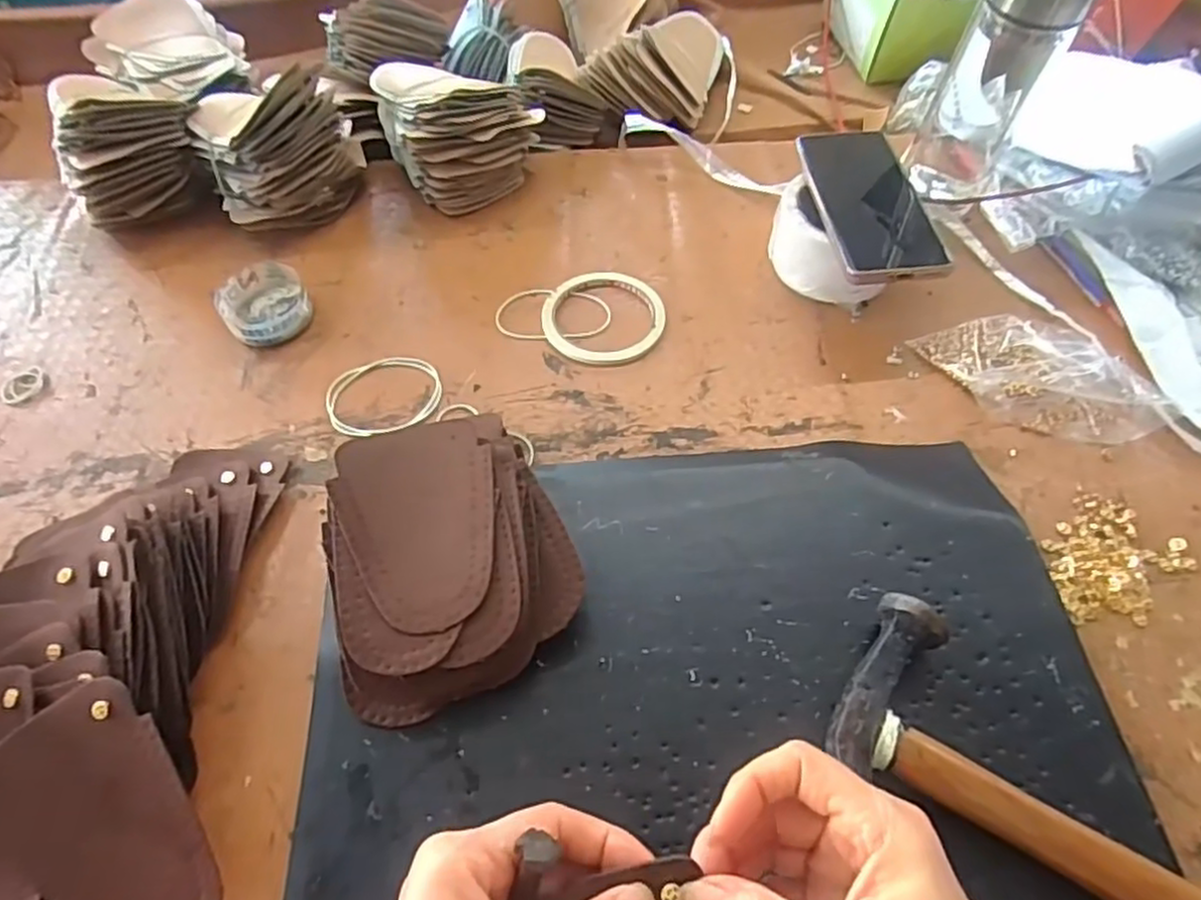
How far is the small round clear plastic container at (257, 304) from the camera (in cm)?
55.3
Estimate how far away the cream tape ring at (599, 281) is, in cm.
54.9
